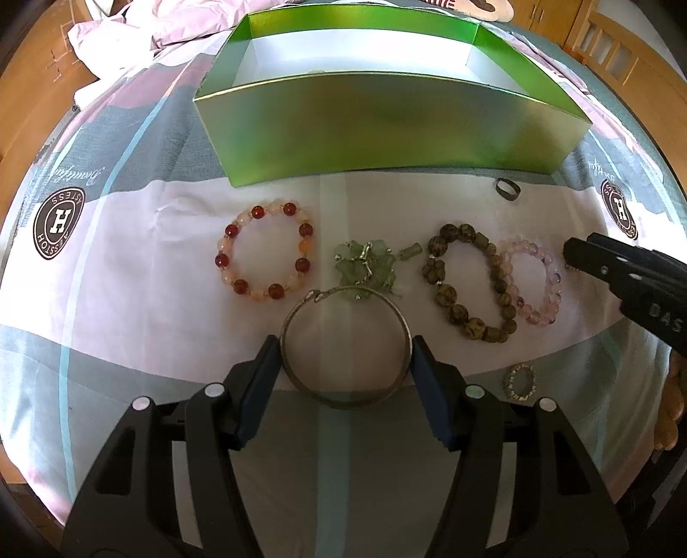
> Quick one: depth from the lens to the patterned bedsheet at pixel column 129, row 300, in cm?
12.5 centimeters, roughly.
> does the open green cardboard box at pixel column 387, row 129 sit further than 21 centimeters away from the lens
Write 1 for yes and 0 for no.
0
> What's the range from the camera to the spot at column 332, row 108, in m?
The camera is 0.113 meters from the spot at column 332, row 108.
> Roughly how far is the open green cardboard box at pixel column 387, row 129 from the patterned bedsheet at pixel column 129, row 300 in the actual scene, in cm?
Just about 18.7 centimeters.
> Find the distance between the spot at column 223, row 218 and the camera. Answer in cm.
The depth is 14.7 centimeters.
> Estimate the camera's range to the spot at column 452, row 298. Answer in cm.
Roughly 13.1 centimeters from the viewpoint.
